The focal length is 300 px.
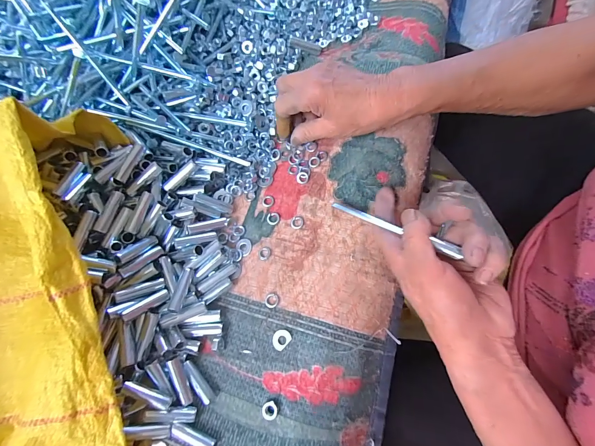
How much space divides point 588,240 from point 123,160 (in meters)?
0.419

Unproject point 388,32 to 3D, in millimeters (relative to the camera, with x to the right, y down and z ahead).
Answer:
(111, -233, 364)

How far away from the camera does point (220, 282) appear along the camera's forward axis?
0.982 ft

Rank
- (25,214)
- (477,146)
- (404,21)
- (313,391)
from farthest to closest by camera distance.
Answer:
(477,146) → (404,21) → (313,391) → (25,214)

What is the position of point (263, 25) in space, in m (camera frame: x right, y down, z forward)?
(-0.043, -0.253, 0.382)

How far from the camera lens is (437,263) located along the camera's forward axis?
0.218 m

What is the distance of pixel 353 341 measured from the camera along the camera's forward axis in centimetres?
27.8

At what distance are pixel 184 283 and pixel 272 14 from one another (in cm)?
34.7

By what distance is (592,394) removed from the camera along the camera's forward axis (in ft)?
0.623

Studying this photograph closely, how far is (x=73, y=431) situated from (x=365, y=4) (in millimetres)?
535

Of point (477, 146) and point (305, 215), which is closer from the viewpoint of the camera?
point (305, 215)

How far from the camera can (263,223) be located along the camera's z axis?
326 mm

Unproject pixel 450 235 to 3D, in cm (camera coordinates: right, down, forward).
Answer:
(12.8, 1.0, 24.7)

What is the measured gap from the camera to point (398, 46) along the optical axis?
1.175ft

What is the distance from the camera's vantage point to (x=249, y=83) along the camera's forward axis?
1.206 feet

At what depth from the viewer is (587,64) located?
0.853 feet

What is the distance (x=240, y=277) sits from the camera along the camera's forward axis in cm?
30.8

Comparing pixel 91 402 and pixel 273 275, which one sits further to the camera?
pixel 273 275

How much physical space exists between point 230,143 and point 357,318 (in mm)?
235

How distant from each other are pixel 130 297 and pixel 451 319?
267 mm

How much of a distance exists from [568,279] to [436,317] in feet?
0.536

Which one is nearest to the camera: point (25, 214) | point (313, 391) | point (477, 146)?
point (25, 214)
